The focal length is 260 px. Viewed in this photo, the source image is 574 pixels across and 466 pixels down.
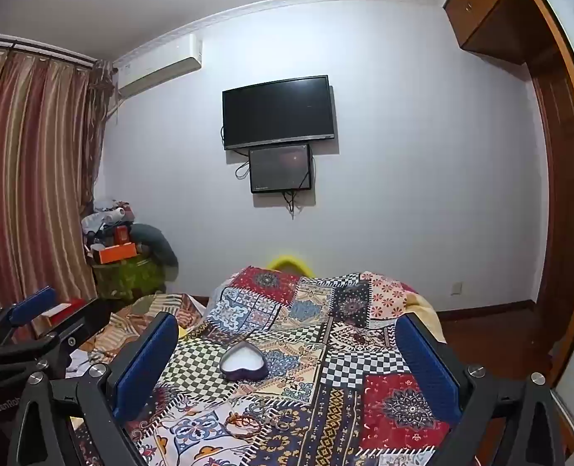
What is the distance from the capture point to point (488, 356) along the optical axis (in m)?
1.103

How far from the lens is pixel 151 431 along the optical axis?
0.289m

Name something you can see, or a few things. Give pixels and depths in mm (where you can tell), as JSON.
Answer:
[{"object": "patchwork quilt", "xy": [409, 410], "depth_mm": 334}, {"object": "reddish cord bracelet", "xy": [245, 424]}]

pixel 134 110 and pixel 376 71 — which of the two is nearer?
pixel 376 71

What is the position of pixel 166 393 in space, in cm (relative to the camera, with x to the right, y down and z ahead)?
(-24.1, 31.7, 39.9)

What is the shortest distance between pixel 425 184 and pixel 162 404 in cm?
173.1

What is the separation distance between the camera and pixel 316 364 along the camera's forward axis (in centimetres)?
47.8

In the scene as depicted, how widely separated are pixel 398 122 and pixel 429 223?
0.697m

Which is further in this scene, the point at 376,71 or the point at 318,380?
the point at 376,71

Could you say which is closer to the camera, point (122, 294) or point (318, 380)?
point (318, 380)

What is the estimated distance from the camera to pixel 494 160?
133.9cm

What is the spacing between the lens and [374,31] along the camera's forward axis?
1.364 meters

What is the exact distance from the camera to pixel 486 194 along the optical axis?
4.589 feet

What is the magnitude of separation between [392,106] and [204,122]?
1.330m

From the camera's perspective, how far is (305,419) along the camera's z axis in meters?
0.325

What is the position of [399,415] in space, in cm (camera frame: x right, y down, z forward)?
(19.2, 30.7, 32.5)

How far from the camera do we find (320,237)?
1.699 metres

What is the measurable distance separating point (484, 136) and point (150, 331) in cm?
204.8
